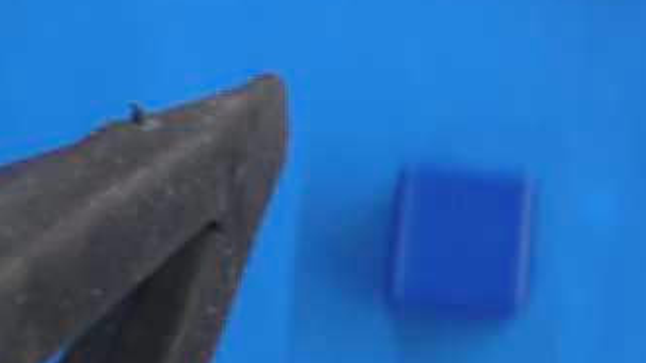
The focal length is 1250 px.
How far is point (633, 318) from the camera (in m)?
0.38
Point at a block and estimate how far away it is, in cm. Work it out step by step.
Position in the image: (460, 240)
Edges: (390, 240), (529, 246)
Size in the image = sqrt((529 - 390)^2 + (246 - 240)^2) = 139 px
Real size ≈ 3.8 cm
Distance from the camera = focal length * real size / size in the image = 1250 * 3.8 / 139 = 34.2 cm
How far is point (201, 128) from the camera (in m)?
0.14
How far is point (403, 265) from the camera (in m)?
0.34
